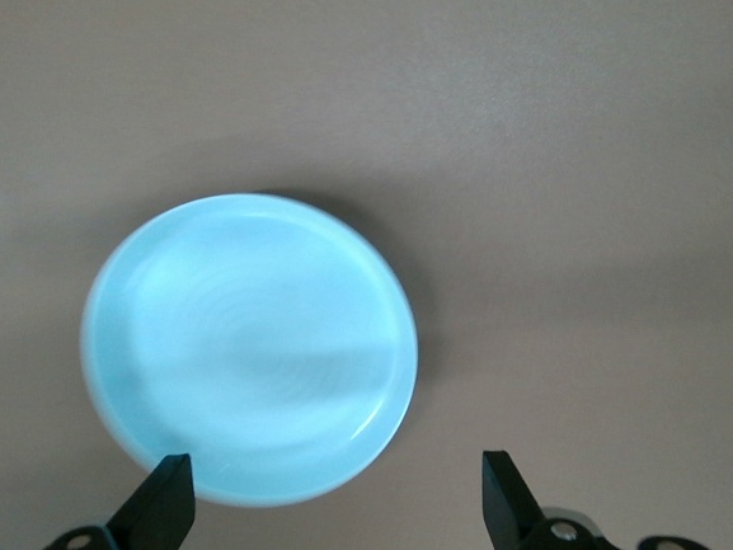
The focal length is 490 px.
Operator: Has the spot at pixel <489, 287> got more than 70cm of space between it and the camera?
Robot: nope
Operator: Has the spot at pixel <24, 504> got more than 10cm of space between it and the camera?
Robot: yep
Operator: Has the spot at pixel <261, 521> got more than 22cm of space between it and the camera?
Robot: yep
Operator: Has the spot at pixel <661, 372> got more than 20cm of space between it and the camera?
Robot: yep
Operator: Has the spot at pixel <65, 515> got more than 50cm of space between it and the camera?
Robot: nope
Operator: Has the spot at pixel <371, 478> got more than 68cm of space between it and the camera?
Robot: nope
